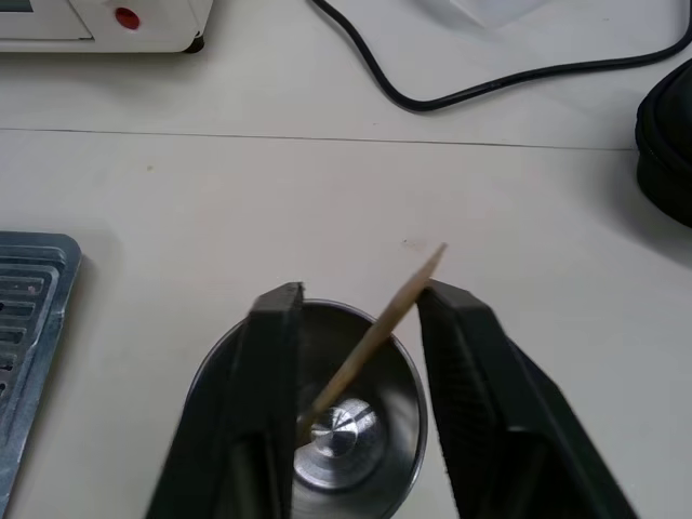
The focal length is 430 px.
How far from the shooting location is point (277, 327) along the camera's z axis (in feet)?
0.242

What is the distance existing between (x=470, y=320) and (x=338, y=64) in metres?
0.259

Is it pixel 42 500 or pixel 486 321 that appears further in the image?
pixel 42 500

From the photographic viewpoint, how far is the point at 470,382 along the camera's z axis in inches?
2.55

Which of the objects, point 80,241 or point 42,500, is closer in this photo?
point 42,500

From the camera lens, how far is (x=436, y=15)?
30.2 centimetres

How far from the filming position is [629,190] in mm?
229

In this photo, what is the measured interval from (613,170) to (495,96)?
0.267ft

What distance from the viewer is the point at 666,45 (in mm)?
270

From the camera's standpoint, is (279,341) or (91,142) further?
(91,142)

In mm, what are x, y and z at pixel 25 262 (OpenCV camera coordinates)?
(-163, 2, 217)

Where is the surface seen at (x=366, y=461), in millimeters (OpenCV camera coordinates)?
(9, 72, 150)

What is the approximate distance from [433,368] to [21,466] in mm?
201

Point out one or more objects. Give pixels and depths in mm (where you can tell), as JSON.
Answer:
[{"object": "thin pale wooden skewer", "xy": [381, 330], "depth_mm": 128}, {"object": "grey-beige metal cup", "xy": [404, 433]}]

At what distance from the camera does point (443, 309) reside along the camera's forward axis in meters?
0.078

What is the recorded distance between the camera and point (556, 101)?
261mm

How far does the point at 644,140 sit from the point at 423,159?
110 mm

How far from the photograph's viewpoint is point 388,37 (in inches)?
11.60
